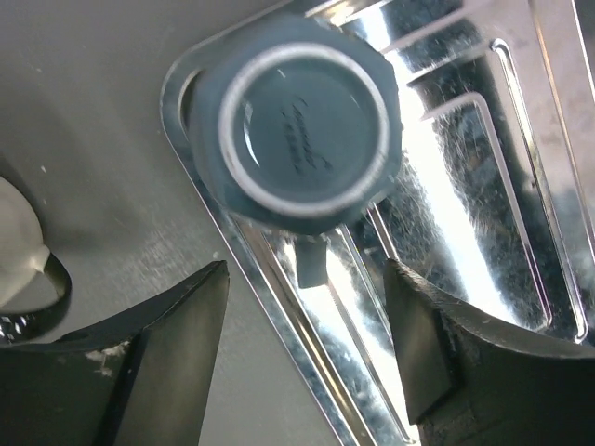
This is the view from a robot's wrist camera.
From the fingertips, the distance to the grey-blue mug at [294, 123] comes to 7 centimeters.
